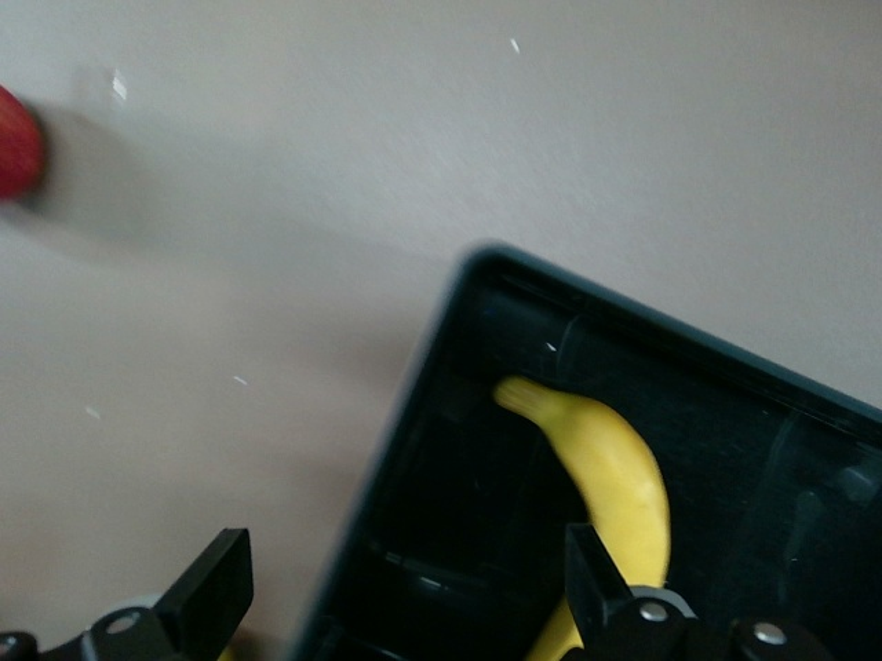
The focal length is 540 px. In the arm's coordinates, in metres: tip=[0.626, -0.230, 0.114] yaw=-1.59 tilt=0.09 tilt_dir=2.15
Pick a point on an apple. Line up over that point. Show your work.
Apple: pixel (22, 150)
Where the gripper would land: (443, 421)
Gap right in the picture: about -0.206 m
Gap up in the picture: about 0.142 m
Picture right, in the arm's axes = (cos(yaw), sin(yaw)) = (cos(-1.59), sin(-1.59)) = (-0.019, -1.000)
Picture up, in the arm's axes = (-sin(yaw), cos(yaw)) = (1.000, -0.019)
Move = gap right * picture right + gap up * picture up = -0.206 * (-0.019, -1.000) + 0.142 * (1.000, -0.019) = (0.146, 0.203) m
Goal = tip + move = (0.626, -0.230) + (0.146, 0.203) = (0.772, -0.027) m
Distance to move = sqrt(0.146^2 + 0.203^2) = 0.250 m
Lined up before moving (within 0.02 m)? 0.250 >= 0.02, so no
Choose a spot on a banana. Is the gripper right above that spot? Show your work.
Banana: pixel (604, 455)
Where the gripper would land: (443, 421)
Gap right in the picture: about 0.077 m
Gap up in the picture: about -0.006 m
Picture right, in the arm's axes = (cos(yaw), sin(yaw)) = (cos(-1.59), sin(-1.59)) = (-0.019, -1.000)
Picture up, in the arm's axes = (-sin(yaw), cos(yaw)) = (1.000, -0.019)
Move = gap right * picture right + gap up * picture up = 0.077 * (-0.019, -1.000) + (-0.006) * (1.000, -0.019) = (-0.007, -0.077) m
Goal = tip + move = (0.626, -0.230) + (-0.007, -0.077) = (0.619, -0.307) m
Distance to move = sqrt((-0.007)^2 + (-0.077)^2) = 0.077 m
Lined up (within 0.02 m)? 0.077 >= 0.02, so no
